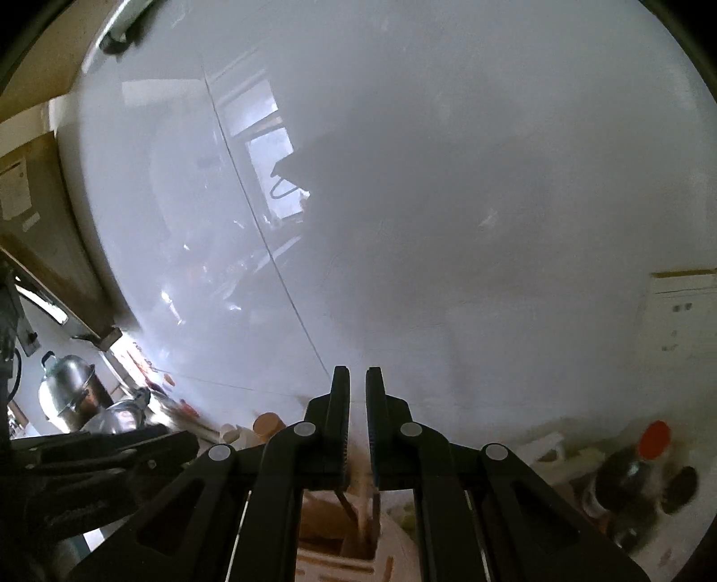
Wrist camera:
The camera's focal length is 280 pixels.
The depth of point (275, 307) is 0.230 metres.
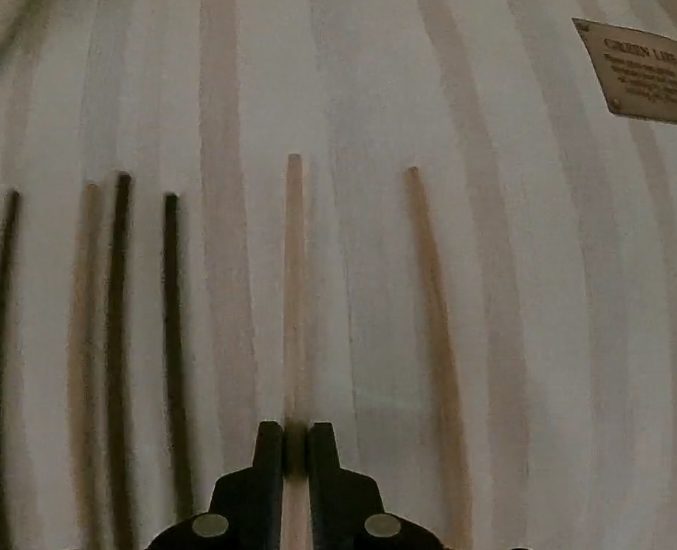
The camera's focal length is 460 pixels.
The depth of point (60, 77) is 0.136 metres.
